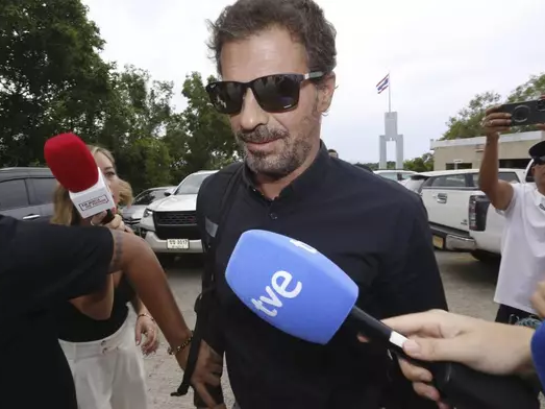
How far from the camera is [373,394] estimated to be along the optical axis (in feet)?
5.04

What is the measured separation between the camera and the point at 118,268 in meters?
1.31

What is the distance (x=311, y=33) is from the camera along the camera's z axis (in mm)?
1591

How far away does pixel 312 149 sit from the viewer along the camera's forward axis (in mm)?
1671

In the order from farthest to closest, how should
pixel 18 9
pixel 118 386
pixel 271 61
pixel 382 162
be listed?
pixel 382 162 > pixel 18 9 > pixel 118 386 > pixel 271 61

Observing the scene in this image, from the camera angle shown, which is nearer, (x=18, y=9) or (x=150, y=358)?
(x=150, y=358)

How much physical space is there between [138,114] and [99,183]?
25.8 m

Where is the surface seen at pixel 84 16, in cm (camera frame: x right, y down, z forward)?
(-700, -702, 1545)

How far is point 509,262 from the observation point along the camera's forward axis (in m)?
2.91

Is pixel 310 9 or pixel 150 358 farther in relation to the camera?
pixel 150 358

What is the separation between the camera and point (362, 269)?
4.78 feet

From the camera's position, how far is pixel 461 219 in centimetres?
686

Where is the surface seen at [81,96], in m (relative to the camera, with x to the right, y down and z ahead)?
(-7.18, -4.06, 15.58)

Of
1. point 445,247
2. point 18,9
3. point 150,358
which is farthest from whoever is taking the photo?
point 18,9

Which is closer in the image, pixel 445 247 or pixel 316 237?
pixel 316 237

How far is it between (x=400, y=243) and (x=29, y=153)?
16.2m

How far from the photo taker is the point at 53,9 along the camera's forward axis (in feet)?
47.7

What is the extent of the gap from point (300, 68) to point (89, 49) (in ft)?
55.6

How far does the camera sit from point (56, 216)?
229cm

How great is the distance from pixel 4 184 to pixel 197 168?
23189 millimetres

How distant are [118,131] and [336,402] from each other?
1868 cm

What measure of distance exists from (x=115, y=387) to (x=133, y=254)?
1291 mm

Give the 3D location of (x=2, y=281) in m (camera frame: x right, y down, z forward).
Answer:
(-0.69, 0.20, 1.05)
